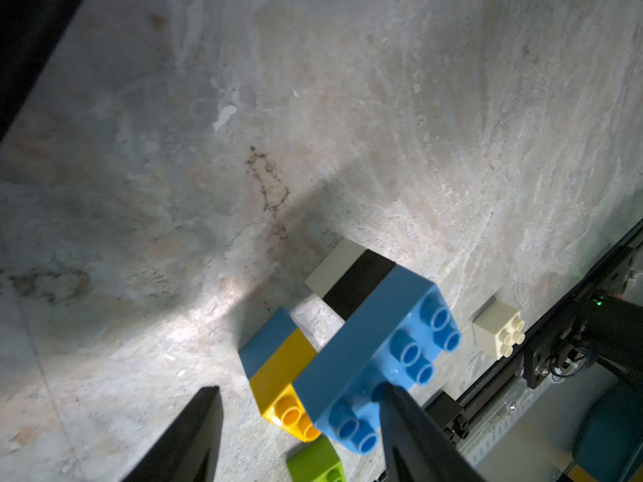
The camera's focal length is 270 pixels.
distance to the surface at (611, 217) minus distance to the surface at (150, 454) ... 25.4 cm.
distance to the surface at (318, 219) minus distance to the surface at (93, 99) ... 5.4 cm.
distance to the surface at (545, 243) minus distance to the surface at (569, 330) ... -6.1 cm.
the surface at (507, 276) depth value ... 24.4 cm.
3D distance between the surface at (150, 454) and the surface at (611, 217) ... 43.8 cm.
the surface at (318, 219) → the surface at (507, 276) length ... 19.7 cm.
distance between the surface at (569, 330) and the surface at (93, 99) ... 44.2 cm.
